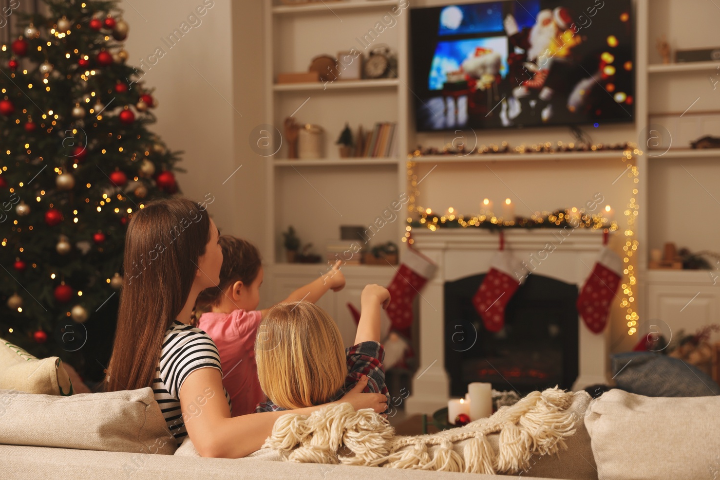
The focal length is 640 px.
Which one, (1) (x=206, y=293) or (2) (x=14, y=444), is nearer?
(2) (x=14, y=444)

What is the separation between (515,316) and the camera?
12.5ft

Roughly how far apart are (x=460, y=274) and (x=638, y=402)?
2.82m

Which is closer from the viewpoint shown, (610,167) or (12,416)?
(12,416)

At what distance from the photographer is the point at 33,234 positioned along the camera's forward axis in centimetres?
291

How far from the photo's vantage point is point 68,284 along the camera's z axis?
307 centimetres

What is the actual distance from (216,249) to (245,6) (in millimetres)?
3033

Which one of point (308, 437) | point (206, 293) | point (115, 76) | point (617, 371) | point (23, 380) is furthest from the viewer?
point (115, 76)

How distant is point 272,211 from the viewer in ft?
14.2

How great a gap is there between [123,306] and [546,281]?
282cm

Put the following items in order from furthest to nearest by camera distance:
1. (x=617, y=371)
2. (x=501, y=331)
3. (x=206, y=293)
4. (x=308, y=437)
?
1. (x=501, y=331)
2. (x=617, y=371)
3. (x=206, y=293)
4. (x=308, y=437)

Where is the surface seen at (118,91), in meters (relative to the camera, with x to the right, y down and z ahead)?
(-1.17, -0.72, 3.08)

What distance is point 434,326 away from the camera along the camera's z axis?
388 centimetres

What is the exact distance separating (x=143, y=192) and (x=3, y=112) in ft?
2.27

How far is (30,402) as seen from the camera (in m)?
1.22

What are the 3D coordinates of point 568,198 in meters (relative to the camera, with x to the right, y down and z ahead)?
(1.33, -0.26, 4.05)

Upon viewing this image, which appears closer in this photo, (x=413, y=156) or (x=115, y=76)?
(x=115, y=76)

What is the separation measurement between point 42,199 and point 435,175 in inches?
93.9

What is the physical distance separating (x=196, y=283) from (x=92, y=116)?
1987mm

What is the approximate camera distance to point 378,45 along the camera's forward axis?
168 inches

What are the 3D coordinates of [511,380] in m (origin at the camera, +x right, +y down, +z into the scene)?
(0.90, 0.83, 3.77)

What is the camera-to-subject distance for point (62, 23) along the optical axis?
297 centimetres

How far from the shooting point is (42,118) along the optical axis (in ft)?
9.67
